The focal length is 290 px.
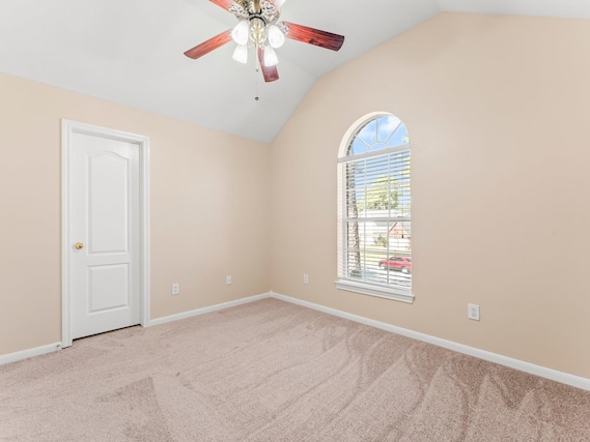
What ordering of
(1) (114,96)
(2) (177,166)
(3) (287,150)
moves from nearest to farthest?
1. (1) (114,96)
2. (2) (177,166)
3. (3) (287,150)

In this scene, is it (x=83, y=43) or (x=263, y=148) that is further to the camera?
(x=263, y=148)

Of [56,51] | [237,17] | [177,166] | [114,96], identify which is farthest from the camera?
[177,166]

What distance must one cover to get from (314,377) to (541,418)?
137cm

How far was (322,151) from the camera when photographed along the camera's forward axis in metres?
3.65

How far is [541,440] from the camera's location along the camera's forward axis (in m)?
1.53

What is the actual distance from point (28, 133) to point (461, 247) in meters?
3.89

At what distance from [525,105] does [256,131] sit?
2.98 metres

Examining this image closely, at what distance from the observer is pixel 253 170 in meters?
4.20

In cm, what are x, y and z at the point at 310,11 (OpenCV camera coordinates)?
(14, -188, 258)

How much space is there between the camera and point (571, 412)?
5.73 feet

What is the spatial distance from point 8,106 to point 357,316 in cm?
381

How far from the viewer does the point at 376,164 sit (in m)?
3.26

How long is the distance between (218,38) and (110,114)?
1607 millimetres

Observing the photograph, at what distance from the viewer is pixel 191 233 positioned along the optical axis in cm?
355

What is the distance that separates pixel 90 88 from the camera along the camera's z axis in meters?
2.70

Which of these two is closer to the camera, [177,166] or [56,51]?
[56,51]

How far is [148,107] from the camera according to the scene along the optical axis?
3.12 meters

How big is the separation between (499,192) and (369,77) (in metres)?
1.78

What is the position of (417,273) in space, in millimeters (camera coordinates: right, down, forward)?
(1195, 517, 2820)

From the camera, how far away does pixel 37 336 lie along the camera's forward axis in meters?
2.48

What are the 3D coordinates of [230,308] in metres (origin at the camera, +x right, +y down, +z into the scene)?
(-0.85, 1.17, 3.79)

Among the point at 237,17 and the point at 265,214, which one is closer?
the point at 237,17
